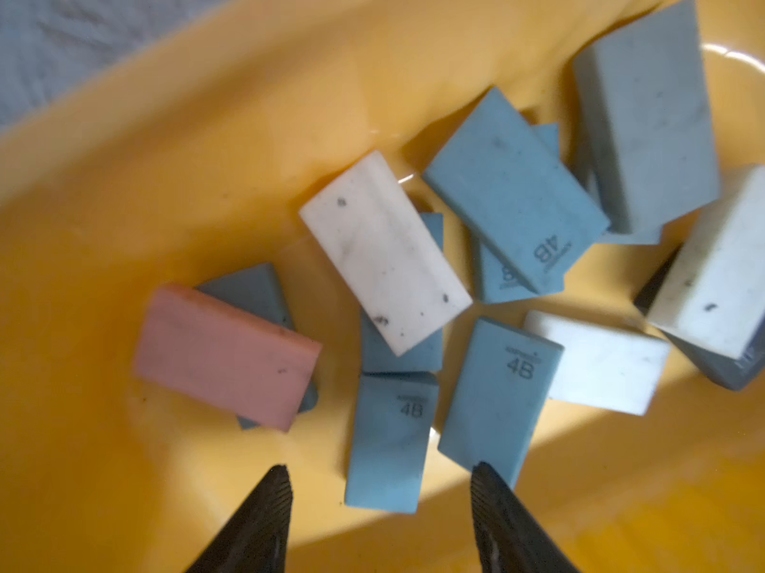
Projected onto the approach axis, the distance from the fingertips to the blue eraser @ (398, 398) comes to 12 mm.
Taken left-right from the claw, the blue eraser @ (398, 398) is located 5 mm right.
